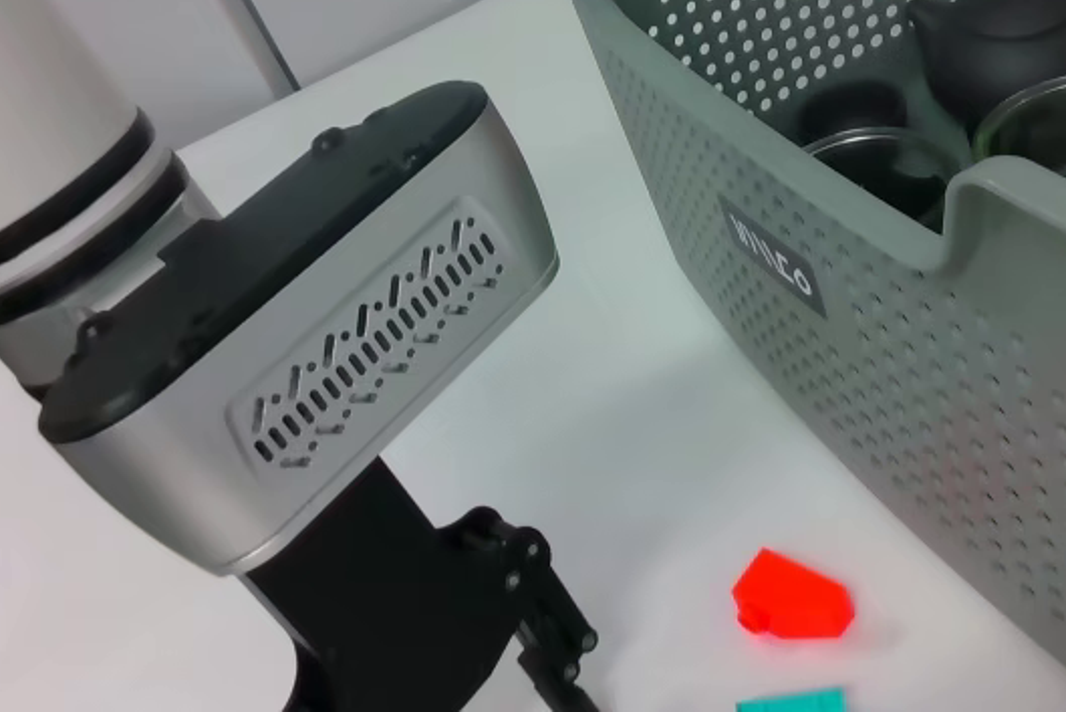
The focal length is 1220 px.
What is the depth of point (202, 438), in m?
0.225
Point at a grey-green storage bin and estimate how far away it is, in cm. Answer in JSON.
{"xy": [1012, 370], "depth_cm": 26.8}
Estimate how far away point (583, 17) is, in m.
0.424
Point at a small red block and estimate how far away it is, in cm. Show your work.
Position in the image: (784, 600)
Opposite edges: (740, 580), (843, 631)
Size in pixels = √((843 − 740)² + (631 − 580)²) = 115 px
Actual size ≈ 3.4 cm
Depth = focal length × actual size / size in pixels = 1220 × 3.4 / 115 = 36.1 cm
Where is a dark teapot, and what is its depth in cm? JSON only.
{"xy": [1026, 27], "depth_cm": 51.8}
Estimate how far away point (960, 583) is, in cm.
37.5
